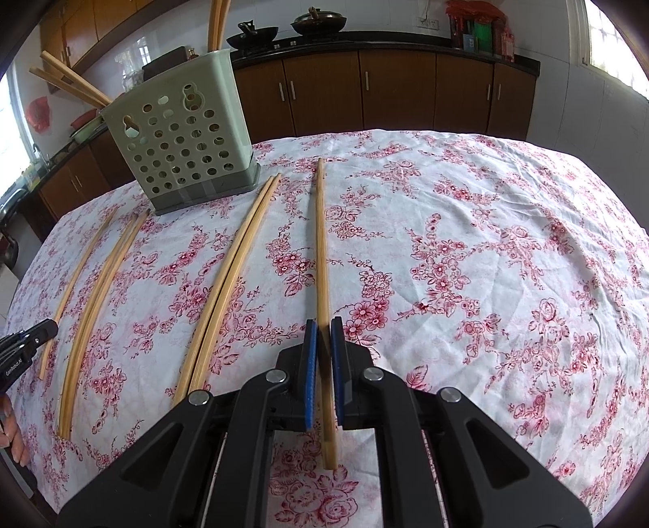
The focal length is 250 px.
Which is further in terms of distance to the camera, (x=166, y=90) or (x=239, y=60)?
(x=239, y=60)

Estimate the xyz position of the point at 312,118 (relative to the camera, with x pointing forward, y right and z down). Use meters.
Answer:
(1.164, -0.060, -0.766)

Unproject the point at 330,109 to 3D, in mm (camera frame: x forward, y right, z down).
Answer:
(1127, 35, -799)

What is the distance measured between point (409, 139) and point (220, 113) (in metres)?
0.23

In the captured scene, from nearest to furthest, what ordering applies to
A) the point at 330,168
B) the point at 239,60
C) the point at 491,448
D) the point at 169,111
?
the point at 491,448
the point at 169,111
the point at 330,168
the point at 239,60

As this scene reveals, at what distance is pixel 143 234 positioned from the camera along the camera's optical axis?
215 millimetres

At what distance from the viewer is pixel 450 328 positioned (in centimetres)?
11.9

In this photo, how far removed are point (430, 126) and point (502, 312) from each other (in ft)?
4.63

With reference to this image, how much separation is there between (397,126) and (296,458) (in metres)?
1.45

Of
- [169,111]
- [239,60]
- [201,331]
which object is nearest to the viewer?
[201,331]

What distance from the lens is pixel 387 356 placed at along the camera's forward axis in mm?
116

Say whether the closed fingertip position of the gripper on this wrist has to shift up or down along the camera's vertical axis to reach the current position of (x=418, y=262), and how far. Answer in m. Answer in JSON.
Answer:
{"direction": "up", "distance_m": 0.037}

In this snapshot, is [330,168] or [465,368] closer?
[465,368]

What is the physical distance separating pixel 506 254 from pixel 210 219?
245 mm

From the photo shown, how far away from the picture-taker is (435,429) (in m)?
0.06

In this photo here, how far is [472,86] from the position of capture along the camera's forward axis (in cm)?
93.3

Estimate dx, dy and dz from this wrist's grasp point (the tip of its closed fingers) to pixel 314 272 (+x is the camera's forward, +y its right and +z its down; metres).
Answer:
(0.027, -0.007, -0.031)

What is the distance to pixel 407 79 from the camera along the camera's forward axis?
97.1 cm

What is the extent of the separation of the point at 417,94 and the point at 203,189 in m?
1.30

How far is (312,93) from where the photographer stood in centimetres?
105.4

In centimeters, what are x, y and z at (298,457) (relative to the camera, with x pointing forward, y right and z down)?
(8.8, -1.2, 8.7)

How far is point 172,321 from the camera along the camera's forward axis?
5.60 inches

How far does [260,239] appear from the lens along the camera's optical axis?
0.599 feet

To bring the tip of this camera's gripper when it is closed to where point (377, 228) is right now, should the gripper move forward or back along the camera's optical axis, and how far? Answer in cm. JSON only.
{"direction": "forward", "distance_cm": 4.8}

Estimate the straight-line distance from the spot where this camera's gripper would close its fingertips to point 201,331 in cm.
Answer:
7.3

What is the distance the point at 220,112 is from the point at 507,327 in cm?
25.5
